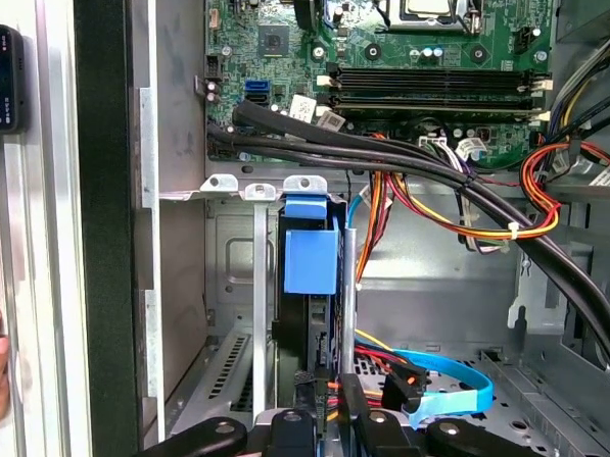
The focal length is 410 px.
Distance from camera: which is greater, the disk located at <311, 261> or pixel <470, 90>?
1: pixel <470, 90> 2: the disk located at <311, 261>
1: pixel <470, 90>
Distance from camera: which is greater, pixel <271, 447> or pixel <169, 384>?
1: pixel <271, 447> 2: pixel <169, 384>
2: pixel <169, 384>
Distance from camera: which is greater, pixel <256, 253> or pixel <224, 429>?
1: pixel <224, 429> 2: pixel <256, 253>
2: pixel <256, 253>
